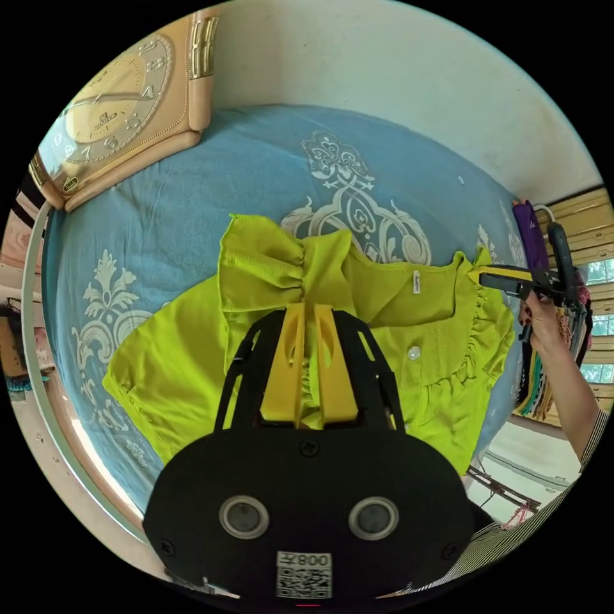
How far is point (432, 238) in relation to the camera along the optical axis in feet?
0.88

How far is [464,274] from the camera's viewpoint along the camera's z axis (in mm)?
287

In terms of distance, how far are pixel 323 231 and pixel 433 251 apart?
0.21m

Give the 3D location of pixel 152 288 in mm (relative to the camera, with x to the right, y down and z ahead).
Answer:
(-206, -31, 178)

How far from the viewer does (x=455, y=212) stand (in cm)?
29.0

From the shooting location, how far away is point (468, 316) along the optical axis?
279 mm

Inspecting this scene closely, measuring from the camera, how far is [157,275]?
179mm

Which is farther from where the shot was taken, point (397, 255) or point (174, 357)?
point (397, 255)

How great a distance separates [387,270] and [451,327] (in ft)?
0.56

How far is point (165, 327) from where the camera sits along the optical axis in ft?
0.58

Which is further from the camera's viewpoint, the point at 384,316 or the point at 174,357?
the point at 384,316

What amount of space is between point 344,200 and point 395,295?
0.527ft

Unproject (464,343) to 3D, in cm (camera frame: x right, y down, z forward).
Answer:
(29.9, 6.2, 27.0)

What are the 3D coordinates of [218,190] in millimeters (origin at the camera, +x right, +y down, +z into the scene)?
(-127, -166, 195)

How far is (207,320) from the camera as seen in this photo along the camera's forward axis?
7.49 inches

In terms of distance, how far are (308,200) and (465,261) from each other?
34.0 centimetres

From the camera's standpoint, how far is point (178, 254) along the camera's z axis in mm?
186

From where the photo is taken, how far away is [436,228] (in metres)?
0.27

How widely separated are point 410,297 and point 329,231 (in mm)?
160

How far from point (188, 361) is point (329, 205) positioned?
0.895 ft

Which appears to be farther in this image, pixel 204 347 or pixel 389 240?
pixel 389 240
